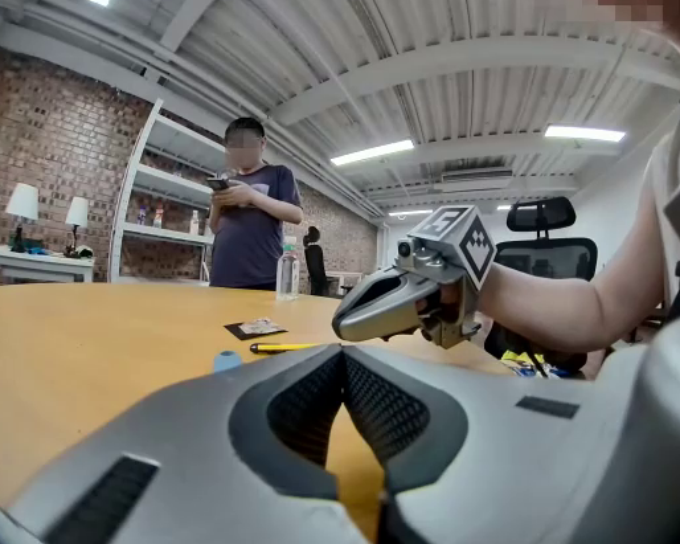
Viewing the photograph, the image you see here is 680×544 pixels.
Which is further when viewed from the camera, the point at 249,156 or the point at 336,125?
the point at 336,125

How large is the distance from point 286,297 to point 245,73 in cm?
254.0

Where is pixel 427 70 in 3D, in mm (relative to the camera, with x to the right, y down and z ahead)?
(820, -1778, 1176)

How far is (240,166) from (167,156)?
56.99 inches

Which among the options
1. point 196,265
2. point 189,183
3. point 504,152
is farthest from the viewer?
point 504,152

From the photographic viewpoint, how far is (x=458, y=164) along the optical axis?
3.23 m

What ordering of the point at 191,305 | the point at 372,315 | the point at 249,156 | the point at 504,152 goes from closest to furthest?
the point at 372,315 < the point at 191,305 < the point at 249,156 < the point at 504,152

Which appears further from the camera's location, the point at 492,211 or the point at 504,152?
the point at 492,211

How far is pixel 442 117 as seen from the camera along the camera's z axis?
6.808 feet

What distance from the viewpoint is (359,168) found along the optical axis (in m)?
3.31

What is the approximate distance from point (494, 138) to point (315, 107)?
8.792 feet

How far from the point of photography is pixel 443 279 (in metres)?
0.18

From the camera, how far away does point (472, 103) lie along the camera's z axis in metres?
1.71

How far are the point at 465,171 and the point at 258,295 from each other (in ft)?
13.45

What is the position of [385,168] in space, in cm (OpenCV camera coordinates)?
(93.2, -205.5, 361.9)

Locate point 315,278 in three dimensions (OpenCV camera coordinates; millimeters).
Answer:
(-236, 66, 1934)

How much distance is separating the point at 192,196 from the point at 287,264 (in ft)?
5.52

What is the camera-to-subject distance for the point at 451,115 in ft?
6.59

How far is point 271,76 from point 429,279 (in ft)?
8.79

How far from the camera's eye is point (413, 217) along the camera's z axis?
501.0cm

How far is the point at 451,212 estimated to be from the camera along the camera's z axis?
20.8cm

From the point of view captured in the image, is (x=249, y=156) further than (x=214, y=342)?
Yes

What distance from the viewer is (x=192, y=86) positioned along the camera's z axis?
3.964ft
